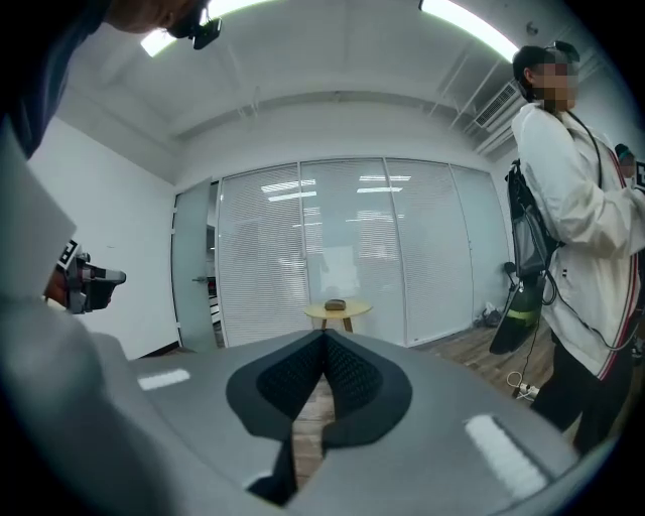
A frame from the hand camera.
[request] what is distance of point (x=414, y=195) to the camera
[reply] 1.71 m
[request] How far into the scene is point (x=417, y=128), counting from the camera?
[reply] 1.75 m
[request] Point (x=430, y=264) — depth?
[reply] 1.65 m
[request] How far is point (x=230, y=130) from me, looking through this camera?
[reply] 1.85 m
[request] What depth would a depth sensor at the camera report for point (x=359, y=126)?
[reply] 1.78 m
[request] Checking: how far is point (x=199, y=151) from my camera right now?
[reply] 1.85 m
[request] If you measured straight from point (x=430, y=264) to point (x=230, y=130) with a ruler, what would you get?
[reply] 3.59 m
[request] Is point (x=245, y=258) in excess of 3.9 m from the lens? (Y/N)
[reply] N
